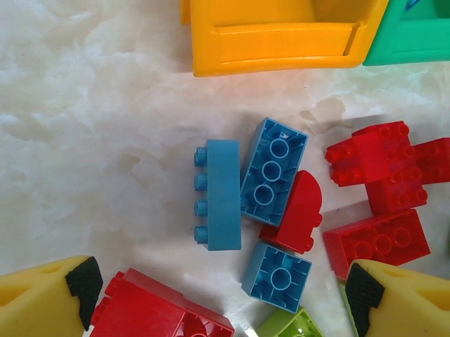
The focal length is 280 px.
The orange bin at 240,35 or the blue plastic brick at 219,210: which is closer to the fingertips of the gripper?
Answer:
The blue plastic brick.
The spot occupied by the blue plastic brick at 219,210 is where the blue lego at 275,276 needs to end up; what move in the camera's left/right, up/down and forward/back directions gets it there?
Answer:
Left by 3.5 cm; up by 4.3 cm; back by 1.5 cm.
